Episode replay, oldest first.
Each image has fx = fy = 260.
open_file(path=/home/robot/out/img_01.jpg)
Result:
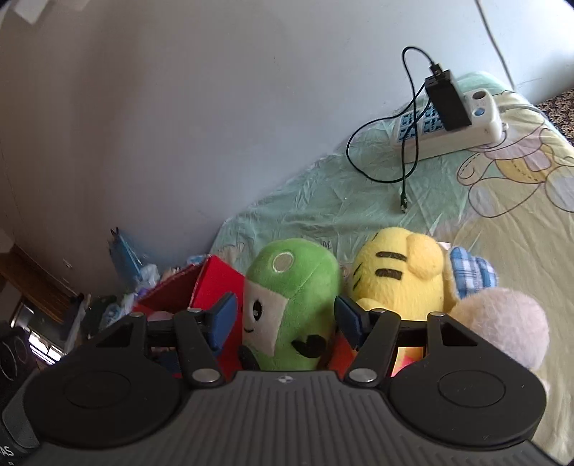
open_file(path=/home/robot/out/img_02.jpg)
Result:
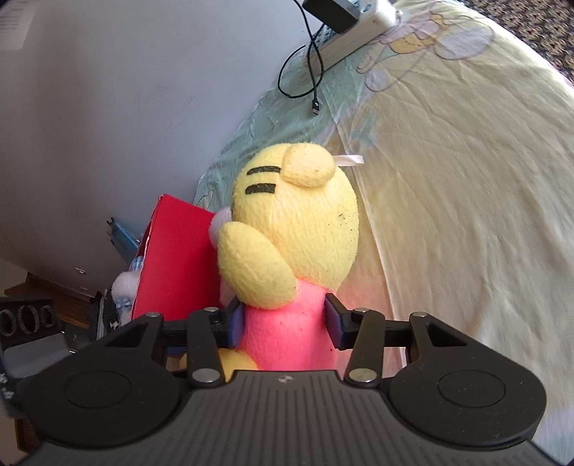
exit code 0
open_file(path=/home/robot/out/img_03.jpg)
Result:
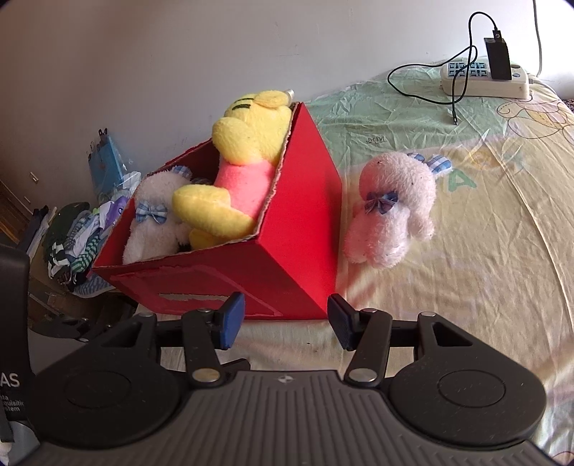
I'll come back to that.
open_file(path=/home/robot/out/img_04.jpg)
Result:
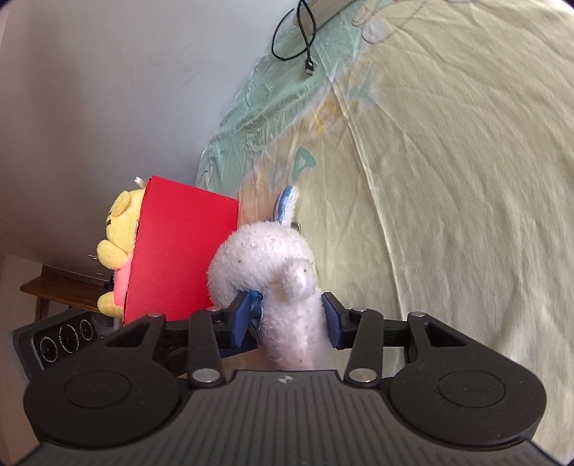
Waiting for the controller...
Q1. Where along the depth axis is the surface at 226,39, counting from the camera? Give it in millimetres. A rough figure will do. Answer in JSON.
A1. {"estimate_mm": 444}

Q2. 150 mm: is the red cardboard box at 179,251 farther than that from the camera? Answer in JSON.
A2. {"estimate": true}

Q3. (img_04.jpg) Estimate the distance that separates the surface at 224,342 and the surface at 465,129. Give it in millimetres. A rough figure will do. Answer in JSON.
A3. {"estimate_mm": 148}

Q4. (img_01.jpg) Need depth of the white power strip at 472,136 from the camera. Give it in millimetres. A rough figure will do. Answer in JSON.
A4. {"estimate_mm": 289}

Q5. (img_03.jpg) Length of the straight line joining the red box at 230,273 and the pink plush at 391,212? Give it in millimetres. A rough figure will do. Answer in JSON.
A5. {"estimate_mm": 149}

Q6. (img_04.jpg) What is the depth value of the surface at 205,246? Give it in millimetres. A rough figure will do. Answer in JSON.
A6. {"estimate_mm": 303}

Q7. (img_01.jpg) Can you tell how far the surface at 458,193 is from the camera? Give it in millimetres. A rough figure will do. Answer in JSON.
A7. {"estimate_mm": 306}

